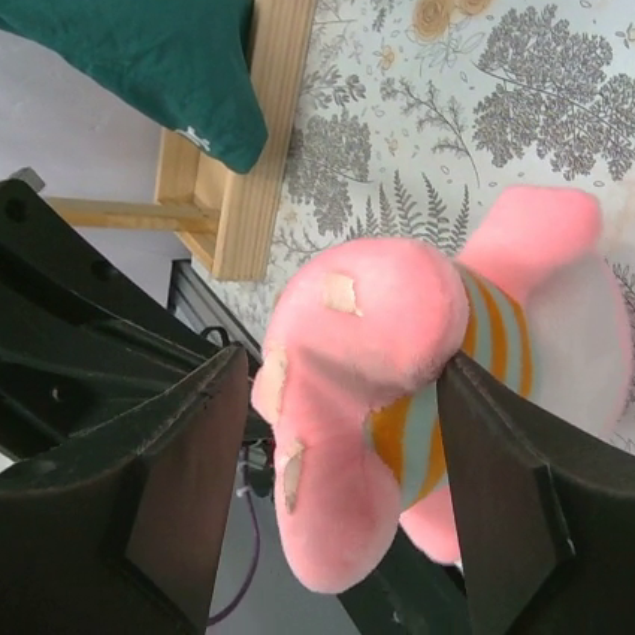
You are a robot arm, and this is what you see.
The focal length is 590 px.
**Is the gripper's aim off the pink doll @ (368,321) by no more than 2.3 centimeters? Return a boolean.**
true

